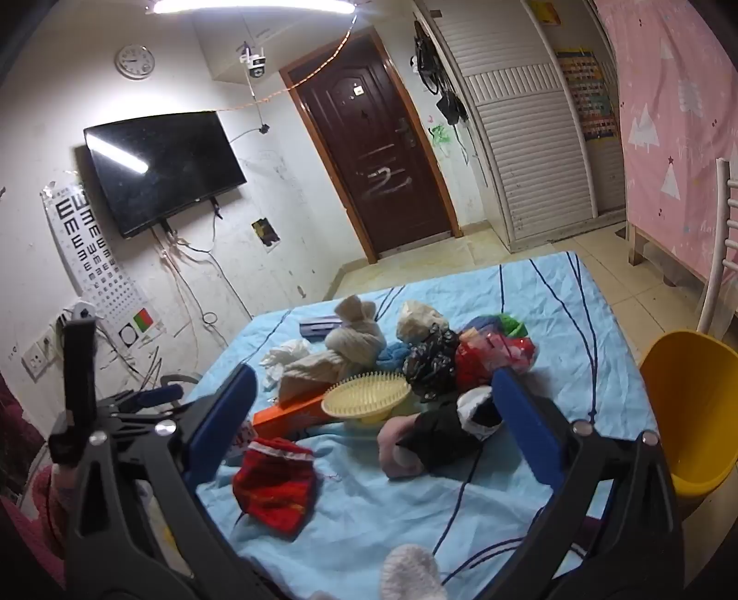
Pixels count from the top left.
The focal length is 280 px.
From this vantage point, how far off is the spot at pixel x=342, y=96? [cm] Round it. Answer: 202 cm or so.
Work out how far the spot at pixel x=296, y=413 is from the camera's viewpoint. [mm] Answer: Close to 236 mm.
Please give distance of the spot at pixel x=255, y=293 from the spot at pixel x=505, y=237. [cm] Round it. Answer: My estimate is 167 cm.
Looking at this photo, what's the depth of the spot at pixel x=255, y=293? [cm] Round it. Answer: It's about 154 cm away.
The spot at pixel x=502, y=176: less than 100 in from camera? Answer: yes
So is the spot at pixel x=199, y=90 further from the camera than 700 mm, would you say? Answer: yes
